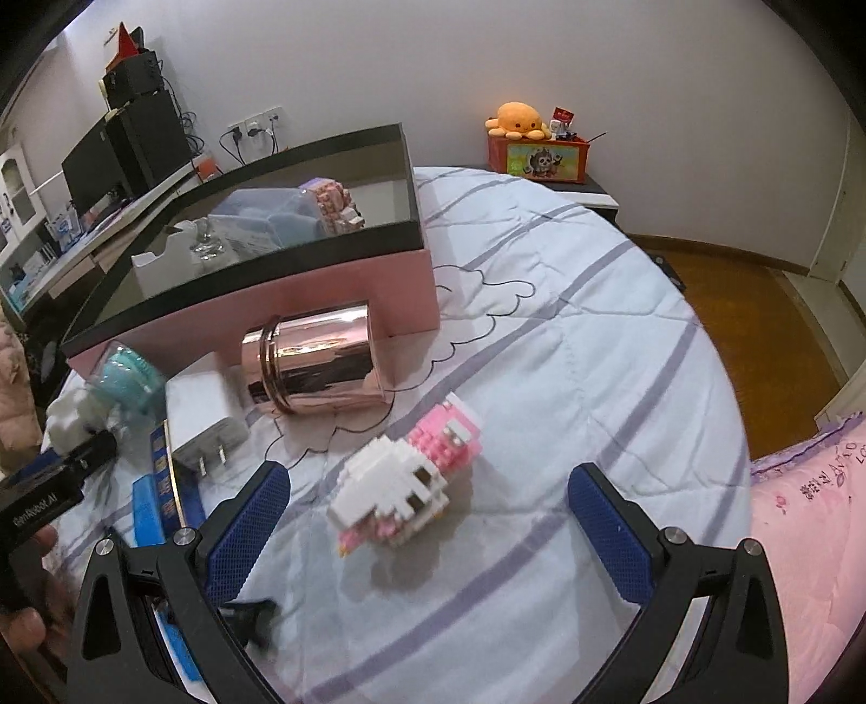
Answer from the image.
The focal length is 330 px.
<question>At the same distance, could all of the orange plush octopus be captured in a frame sized to just contain the rose-gold metal cylinder located at (314, 363)?</question>
<answer>no</answer>
<question>If the robot must push one through a tight opening, which is the safer choice, the rose-gold metal cylinder located at (314, 363) or the orange plush octopus?</question>
<answer>the rose-gold metal cylinder</answer>
<question>From the camera's view, to catch the rose-gold metal cylinder located at (314, 363) before it topples sideways into the orange plush octopus, put the support on its right or left side?</question>
<answer>right</answer>
<question>In image coordinates where x increases rightward, what sign, negative or positive, does the horizontal displacement from the orange plush octopus to the rose-gold metal cylinder located at (314, 363) have?</question>
<answer>negative</answer>
